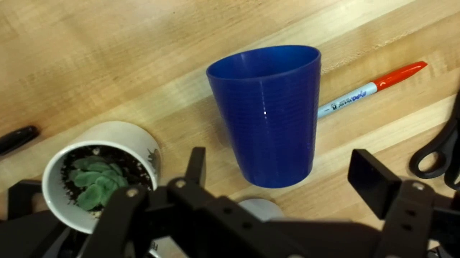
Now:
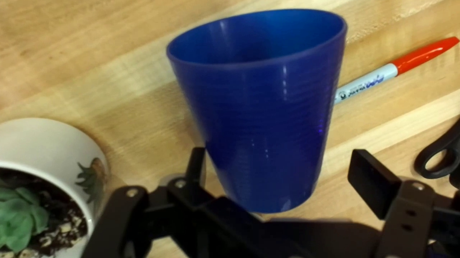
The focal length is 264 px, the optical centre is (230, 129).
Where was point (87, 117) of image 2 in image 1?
[150, 121]
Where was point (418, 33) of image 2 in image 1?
[395, 57]
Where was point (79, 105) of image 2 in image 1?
[145, 113]
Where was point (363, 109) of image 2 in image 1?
[356, 117]
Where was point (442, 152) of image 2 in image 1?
[433, 155]
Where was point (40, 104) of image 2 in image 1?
[121, 112]
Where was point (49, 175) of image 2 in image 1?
[133, 152]
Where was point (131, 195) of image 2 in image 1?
on the gripper
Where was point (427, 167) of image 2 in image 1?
[421, 168]
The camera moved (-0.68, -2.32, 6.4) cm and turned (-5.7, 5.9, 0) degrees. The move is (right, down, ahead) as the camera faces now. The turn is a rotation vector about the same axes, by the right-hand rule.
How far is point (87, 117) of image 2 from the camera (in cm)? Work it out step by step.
Match in image 1: (150, 121)
Lens distortion: small
With the camera's turn undone = (150, 121) rotated by (5.7, -5.9, 0) degrees = (118, 94)
Parallax in x = 118 − 87 = 31 px
Pixels from centre = 118 − 230 = -112 px
Depth = (focal length × move right − pixels from centre × move ahead) ÷ parallax = (264 × (-0.68) − (-112) × 6.4) ÷ 31 = (-179.52 − (-716.8)) ÷ 31 = 537.28 ÷ 31 = 17.3 cm
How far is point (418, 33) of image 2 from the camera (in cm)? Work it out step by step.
Match in image 1: (395, 57)
Lens distortion: small
With the camera's turn undone = (395, 57) rotated by (5.7, -5.9, 0) degrees = (364, 33)
Parallax in x = 364 − 418 = -54 px
Pixels from centre = 364 − 230 = 134 px
Depth = (focal length × move right − pixels from centre × move ahead) ÷ parallax = (264 × (-0.68) − 134 × 6.4) ÷ (-54) = (-179.52 − 857.6) ÷ (-54) = -1037.12 ÷ (-54) = 19.2 cm
